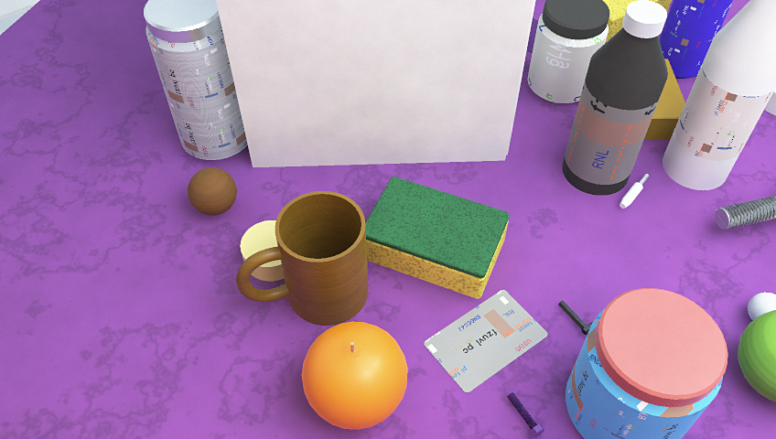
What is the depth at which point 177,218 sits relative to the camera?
652 millimetres

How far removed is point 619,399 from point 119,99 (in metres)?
0.570

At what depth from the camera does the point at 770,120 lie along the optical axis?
729 mm

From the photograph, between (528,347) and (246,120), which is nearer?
(528,347)

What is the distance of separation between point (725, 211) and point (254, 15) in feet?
1.376

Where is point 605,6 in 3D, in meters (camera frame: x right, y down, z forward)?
(0.206, -0.202, 0.687)

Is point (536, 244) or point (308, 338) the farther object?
point (536, 244)

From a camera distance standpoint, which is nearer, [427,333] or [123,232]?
[427,333]

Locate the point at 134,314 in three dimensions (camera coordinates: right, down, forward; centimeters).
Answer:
(-20.7, 7.7, 59.0)

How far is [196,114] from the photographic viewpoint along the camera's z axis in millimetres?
643

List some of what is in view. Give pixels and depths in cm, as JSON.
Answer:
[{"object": "ball", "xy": [211, 191], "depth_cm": 62.3}, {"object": "sponge", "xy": [436, 236], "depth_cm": 59.2}]

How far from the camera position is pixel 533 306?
593 millimetres

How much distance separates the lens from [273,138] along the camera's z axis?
66.1 centimetres

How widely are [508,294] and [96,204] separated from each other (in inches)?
14.95

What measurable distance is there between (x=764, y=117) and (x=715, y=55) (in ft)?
0.637

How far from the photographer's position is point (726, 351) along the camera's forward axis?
0.453 m

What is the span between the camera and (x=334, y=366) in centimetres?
48.6

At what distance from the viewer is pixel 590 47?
68.4 centimetres
